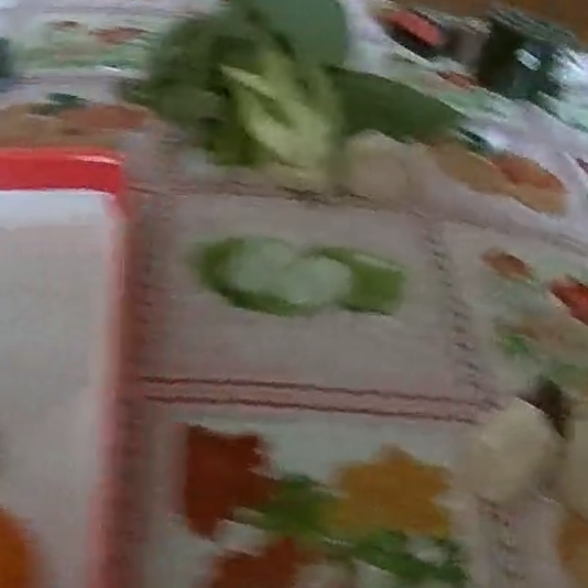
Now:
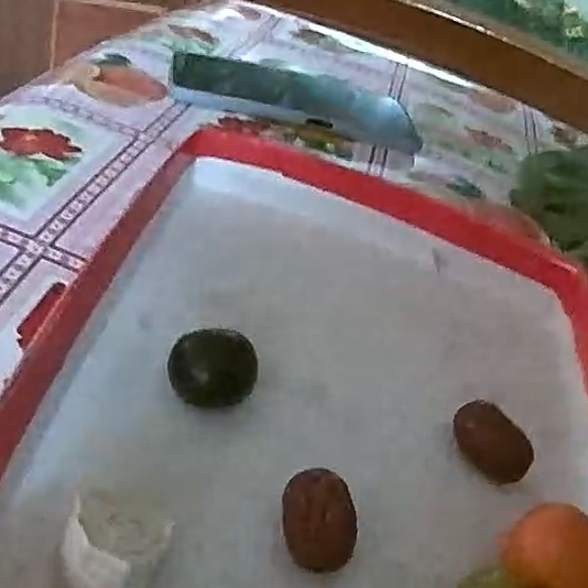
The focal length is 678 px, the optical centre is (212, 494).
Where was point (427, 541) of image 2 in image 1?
out of view
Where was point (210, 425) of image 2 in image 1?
out of view
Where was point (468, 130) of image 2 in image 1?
[96, 33]
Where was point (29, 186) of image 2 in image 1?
out of view
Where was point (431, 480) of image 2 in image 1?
out of view
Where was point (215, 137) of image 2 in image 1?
out of view
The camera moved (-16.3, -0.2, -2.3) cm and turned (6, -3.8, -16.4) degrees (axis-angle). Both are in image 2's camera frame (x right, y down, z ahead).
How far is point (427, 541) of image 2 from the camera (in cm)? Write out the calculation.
Match in image 1: out of view, so can't triangulate
Depth by eye ≈ 20.4 cm
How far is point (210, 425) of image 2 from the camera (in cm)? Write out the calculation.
Match in image 1: out of view, so can't triangulate
Depth by eye ≈ 21.3 cm
